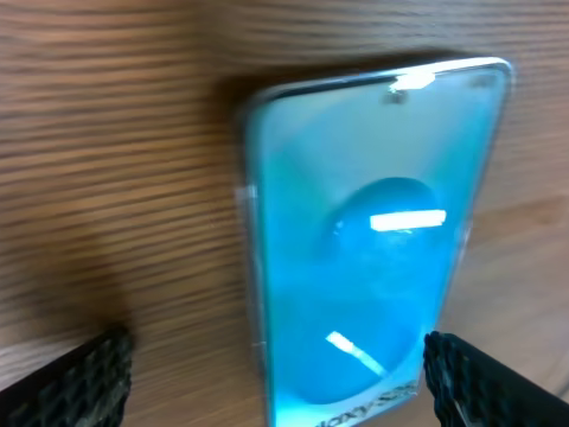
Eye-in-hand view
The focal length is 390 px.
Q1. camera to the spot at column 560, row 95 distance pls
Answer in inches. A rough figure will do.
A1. About 5 inches.

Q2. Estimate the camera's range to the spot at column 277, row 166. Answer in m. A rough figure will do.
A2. About 0.08 meters.

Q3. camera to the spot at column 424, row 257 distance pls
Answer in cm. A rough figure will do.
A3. About 12 centimeters.

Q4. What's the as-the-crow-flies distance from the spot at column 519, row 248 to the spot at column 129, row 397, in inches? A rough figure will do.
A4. About 6 inches.

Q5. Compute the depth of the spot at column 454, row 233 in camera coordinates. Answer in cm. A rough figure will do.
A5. About 12 centimeters.

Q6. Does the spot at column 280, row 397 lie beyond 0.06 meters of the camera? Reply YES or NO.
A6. YES.

